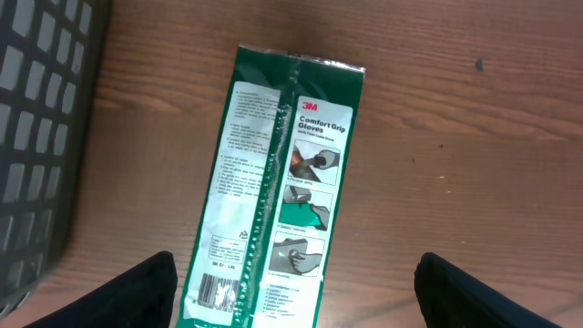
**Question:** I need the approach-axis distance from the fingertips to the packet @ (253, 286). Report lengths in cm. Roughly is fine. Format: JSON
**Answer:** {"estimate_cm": 14}

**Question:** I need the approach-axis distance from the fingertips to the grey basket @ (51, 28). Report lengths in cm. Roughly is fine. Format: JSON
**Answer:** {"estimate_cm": 17}

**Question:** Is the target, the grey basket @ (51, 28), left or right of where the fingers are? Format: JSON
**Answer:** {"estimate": "left"}

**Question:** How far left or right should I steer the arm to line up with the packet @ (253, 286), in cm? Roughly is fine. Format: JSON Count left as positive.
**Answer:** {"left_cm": 4}

